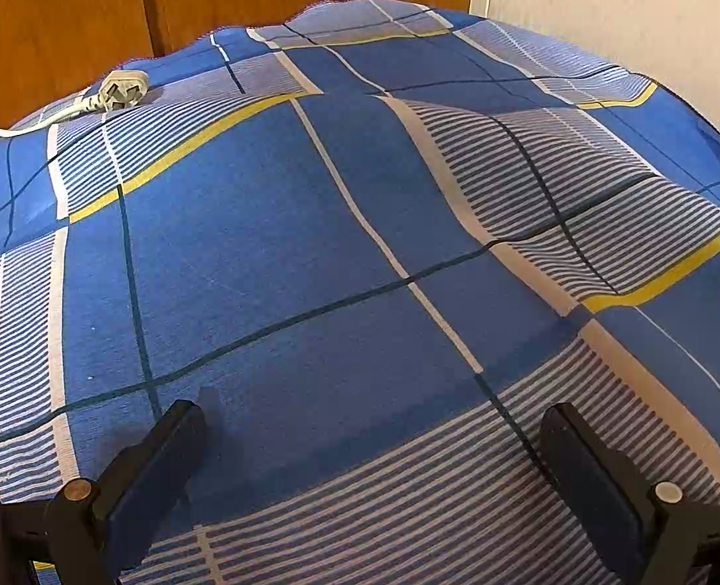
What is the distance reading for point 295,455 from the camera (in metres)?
0.10

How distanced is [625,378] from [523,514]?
0.05 m

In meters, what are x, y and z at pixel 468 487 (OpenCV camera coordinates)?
(0.028, 0.052, 0.095)

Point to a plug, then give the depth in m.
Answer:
[122, 93], 0.214 m

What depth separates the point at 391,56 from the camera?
0.888ft

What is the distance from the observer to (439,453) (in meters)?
0.10

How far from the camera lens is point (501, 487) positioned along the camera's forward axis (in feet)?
0.31

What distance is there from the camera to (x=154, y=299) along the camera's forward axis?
13.3cm

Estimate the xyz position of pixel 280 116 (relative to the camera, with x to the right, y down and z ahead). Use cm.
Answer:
(-3.6, -7.7, 16.4)

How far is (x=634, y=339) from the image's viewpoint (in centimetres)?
10.5

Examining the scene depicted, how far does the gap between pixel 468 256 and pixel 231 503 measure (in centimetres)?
11.4

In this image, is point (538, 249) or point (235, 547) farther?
point (538, 249)

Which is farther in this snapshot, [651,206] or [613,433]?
[651,206]

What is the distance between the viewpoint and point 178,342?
0.402ft

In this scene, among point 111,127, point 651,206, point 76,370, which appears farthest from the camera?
point 111,127

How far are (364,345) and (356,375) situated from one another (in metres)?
0.01

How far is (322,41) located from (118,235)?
245 mm

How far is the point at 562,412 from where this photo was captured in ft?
0.30
